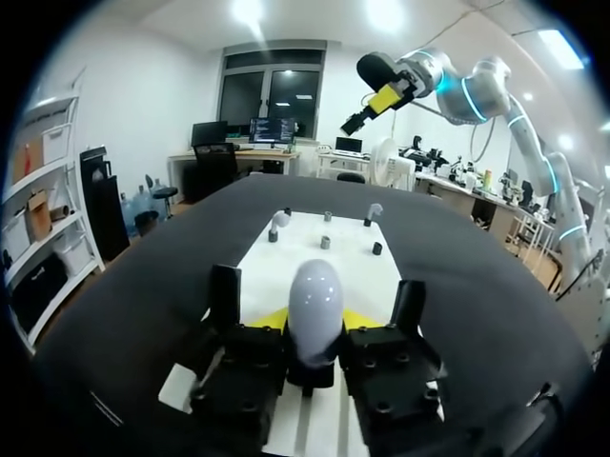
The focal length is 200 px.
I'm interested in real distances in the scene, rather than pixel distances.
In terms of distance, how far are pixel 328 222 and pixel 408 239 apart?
0.411 ft

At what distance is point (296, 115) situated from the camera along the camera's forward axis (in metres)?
2.608

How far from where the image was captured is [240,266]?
0.177 metres

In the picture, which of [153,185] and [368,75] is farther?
[153,185]

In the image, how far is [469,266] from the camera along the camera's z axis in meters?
0.222

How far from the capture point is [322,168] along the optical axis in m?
2.483

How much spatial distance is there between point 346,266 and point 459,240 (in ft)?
0.868

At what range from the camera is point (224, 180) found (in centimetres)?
174.7

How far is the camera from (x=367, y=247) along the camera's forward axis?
0.766 feet

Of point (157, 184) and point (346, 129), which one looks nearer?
point (346, 129)

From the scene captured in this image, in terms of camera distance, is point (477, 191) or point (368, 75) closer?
point (368, 75)

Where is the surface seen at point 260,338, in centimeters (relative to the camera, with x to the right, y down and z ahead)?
(-2.2, 4.4, 7.3)

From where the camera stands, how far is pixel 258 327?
8.4 cm

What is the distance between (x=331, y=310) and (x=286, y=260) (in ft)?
0.396

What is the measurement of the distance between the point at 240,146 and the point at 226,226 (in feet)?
8.275

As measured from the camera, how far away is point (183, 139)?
7.303ft

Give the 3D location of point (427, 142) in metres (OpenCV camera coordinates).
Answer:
(1.657, -1.325, 2.377)

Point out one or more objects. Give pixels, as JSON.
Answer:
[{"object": "board", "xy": [325, 257]}]
